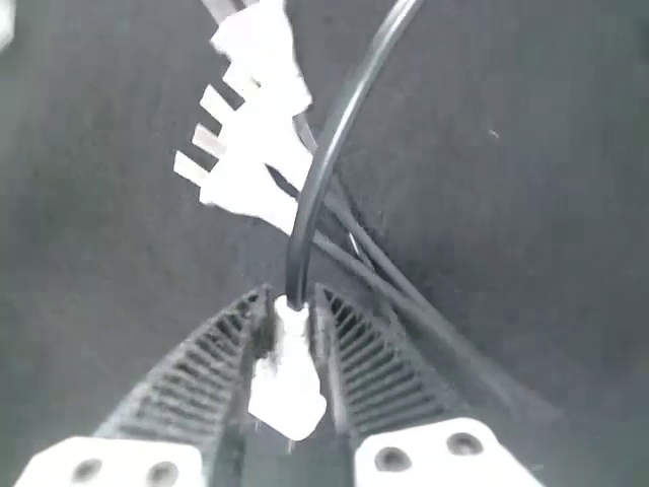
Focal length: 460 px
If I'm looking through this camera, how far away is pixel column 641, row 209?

0.177 m.

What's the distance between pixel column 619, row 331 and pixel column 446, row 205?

0.083 m.

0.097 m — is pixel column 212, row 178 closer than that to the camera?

No.

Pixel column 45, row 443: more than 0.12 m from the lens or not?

Yes.

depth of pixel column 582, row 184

0.177 m.

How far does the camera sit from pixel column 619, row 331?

0.180 m.

